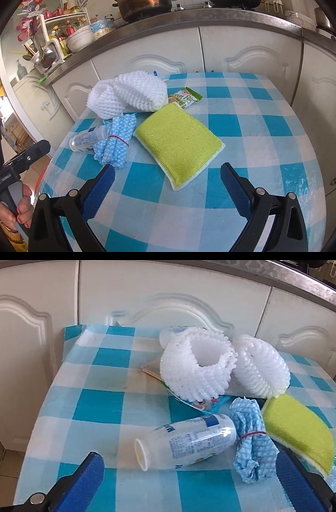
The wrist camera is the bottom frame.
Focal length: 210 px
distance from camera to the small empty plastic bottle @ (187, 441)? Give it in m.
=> 0.178m
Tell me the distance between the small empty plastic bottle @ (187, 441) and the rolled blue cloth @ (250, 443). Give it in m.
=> 0.068m
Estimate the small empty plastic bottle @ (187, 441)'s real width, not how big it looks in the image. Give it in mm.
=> 40mm
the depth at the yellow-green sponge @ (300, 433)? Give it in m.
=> 0.241m
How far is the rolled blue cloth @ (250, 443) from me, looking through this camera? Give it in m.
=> 0.203m
